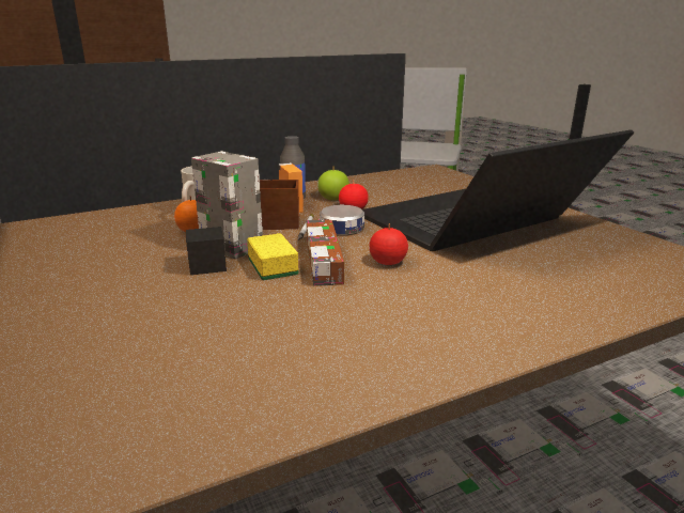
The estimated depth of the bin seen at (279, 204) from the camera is 96.3 centimeters.
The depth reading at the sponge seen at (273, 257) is 77.1 centimeters.
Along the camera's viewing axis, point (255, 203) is 85.8 centimeters out.
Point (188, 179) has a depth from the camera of 100.1 centimeters.
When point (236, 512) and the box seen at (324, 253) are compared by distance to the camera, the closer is the box seen at (324, 253).
